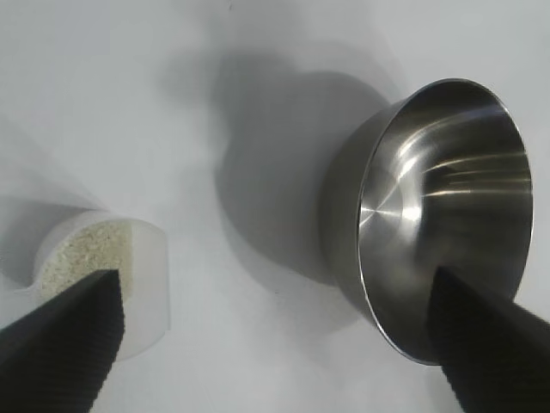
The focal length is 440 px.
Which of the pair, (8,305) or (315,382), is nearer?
(8,305)

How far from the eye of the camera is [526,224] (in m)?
0.362

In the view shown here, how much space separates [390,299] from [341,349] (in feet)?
0.262

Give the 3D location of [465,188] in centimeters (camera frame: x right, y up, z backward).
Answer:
(16.0, 0.5, -38.5)

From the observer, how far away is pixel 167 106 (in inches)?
12.44

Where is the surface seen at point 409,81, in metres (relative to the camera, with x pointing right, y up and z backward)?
(0.126, 0.111, -0.437)

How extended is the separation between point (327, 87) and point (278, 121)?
2.40 inches

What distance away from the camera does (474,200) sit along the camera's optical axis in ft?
1.256

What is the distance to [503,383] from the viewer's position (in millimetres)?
89

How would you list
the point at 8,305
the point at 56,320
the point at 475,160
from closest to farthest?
1. the point at 56,320
2. the point at 8,305
3. the point at 475,160

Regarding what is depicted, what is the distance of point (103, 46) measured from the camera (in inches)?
11.41

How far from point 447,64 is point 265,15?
0.212 metres

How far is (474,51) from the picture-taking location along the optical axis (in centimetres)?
47.7

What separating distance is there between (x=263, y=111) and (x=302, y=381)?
23.6 centimetres

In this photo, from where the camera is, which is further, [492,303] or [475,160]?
[475,160]

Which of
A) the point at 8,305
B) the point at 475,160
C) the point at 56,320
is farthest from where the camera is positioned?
the point at 475,160

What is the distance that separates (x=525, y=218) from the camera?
36.2 centimetres

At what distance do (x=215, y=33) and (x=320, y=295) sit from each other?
0.235 m

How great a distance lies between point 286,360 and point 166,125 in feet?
0.725

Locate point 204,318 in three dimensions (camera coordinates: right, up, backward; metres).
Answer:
(-0.058, -0.095, -0.341)

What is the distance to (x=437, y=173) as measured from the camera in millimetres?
392

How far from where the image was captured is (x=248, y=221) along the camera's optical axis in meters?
0.358

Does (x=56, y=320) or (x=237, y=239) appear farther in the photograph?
(x=237, y=239)
